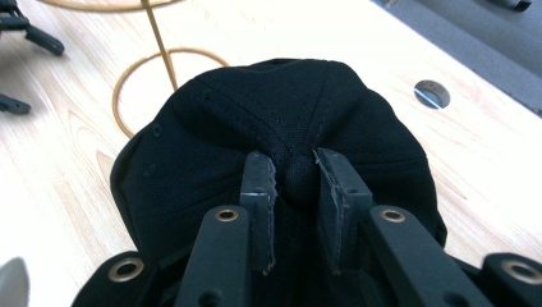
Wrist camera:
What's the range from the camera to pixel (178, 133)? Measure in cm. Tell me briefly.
The distance between the lens and pixel (178, 133) is 14.0 cm.
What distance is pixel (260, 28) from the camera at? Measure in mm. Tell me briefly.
From where the picture was taken, pixel (260, 28) is about 420 mm away.
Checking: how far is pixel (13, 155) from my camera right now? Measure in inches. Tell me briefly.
From where the picture was taken, pixel (13, 155) is about 12.0 in away.
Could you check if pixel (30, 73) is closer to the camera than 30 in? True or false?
true
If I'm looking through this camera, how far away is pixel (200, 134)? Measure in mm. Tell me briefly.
Along the camera's viewing axis, pixel (200, 134) is 134 mm out.
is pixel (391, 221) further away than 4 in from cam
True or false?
false
